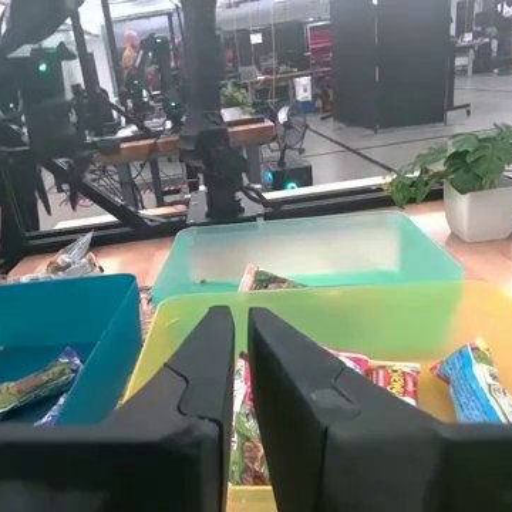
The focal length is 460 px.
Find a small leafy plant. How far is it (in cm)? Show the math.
Location: (470, 161)
Endpoints: (454, 135), (469, 190)
Apparent size = √((469 − 454)² + (190 − 135)²) = 57 px
Actual size ≈ 6.6 cm
Distance = focal length × actual size / apparent size = 460 × 6.6 / 57 = 53.3 cm
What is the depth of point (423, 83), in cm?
405.4
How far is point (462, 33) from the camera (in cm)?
403.2
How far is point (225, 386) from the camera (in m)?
0.071
